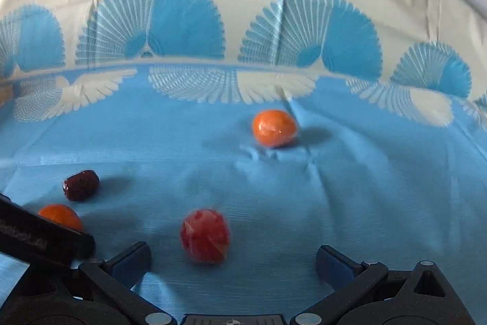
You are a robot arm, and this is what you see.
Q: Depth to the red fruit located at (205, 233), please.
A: approximately 12.6 centimeters
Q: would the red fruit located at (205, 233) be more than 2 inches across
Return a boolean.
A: false
